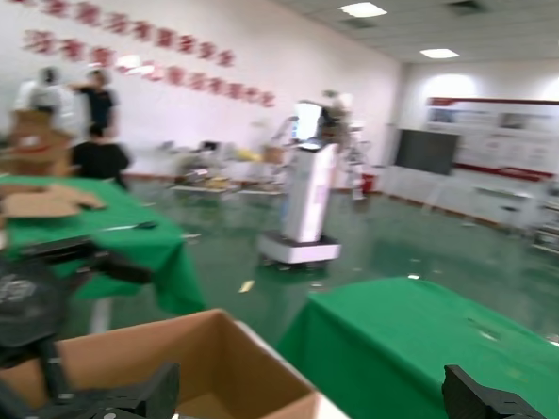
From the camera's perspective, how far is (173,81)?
5.681 m

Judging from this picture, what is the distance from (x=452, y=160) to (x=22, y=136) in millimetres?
6605

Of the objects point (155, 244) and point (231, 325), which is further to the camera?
point (155, 244)

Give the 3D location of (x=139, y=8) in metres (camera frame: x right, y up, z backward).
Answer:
(-1.965, 2.843, -5.248)

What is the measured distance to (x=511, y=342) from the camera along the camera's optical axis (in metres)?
1.060

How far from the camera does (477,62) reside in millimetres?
6831

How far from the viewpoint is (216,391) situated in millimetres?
629

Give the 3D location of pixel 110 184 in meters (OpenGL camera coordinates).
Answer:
(-0.986, 0.148, -2.177)

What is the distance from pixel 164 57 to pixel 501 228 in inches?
247.06

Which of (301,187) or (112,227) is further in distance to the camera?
(301,187)

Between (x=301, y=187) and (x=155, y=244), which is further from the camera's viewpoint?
(x=301, y=187)

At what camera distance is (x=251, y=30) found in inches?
239.13

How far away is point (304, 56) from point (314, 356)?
6.424 m

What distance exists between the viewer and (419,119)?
7.472 meters

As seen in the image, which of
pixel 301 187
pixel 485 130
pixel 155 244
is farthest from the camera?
pixel 485 130

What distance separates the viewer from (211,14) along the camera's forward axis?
571.7 centimetres

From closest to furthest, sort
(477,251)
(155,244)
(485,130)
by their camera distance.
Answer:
(155,244), (477,251), (485,130)

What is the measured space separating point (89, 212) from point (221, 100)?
4.882m

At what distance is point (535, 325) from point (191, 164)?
15.904ft

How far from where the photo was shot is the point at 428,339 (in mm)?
1000

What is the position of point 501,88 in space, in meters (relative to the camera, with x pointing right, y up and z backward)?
(4.014, 2.179, -6.542)

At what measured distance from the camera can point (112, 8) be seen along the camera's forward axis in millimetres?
5090

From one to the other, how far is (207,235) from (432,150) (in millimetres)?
5103
